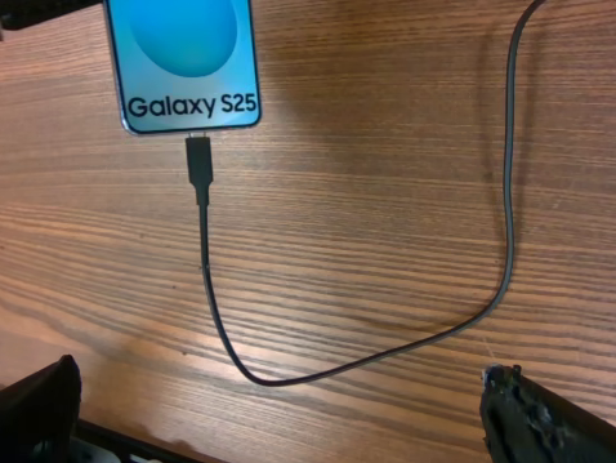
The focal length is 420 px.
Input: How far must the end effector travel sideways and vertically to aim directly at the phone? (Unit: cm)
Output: 4.8 to the left and 7.2 up
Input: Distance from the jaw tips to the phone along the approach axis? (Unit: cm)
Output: 14.2
